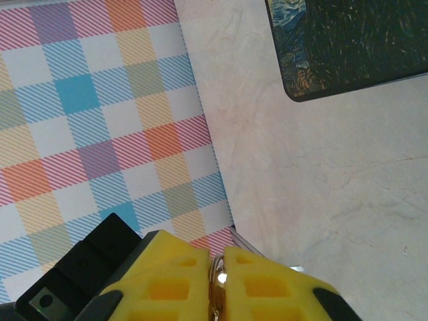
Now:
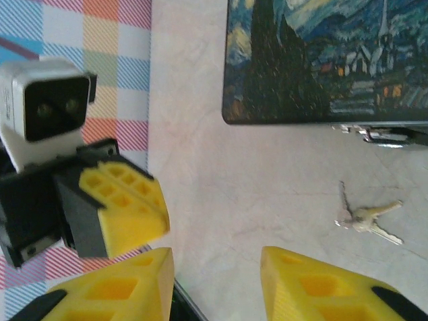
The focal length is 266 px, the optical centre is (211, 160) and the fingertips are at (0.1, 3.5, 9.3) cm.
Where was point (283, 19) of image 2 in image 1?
out of view
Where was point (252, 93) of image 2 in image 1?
[321, 54]
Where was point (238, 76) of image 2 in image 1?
[295, 38]
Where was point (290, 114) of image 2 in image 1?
[393, 67]
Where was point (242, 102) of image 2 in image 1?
[310, 69]
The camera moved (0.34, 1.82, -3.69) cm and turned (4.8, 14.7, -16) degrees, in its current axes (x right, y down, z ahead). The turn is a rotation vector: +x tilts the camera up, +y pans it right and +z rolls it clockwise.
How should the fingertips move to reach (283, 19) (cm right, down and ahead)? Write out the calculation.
Match in image 1: out of view, so can't triangulate
Estimated depth ≈ 17.7 cm
Right of the camera = (x − centre x) × depth / focal length = (283 − 211) × 17.7 / 266 = 4.8 cm
Down from the camera = (y − centre y) × depth / focal length = (19 − 160) × 17.7 / 266 = -9.4 cm
From the fingertips = (right, down, depth) − fingertips = (4.8, -9.4, 17.7) − (0.1, 3.5, 9.3) = (4.7, -12.9, 8.4) cm
Between the fingers? no
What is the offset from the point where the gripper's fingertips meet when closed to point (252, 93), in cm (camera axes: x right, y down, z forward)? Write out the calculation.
Match in image 1: (321, 54)
Lens distortion: small
Without the rotation = (321, 54) rotated by (-4.8, -14.7, 16) degrees = (265, 108)
Shift in y = 108 − 93 = 15 px
Pixels from centre = 108 − 160 = -52 px
Depth = (focal length × move down − pixels from centre × move ahead) / shift = (266 × 1.82 − (-52) × (-3.69)) / 15 = (484.12 − 191.88) / 15 = 292.24 / 15 = 19.5 cm
Right of the camera = (x − centre x) × depth / focal length = (252 − 211) × 19.5 / 266 = 3.0 cm
Down from the camera = (y − centre y) × depth / focal length = (93 − 160) × 19.5 / 266 = -4.9 cm
From the fingertips = (right, down, depth) − fingertips = (3.0, -4.9, 19.5) − (0.1, 3.5, 9.3) = (2.9, -8.4, 10.2) cm
Between the fingers? no
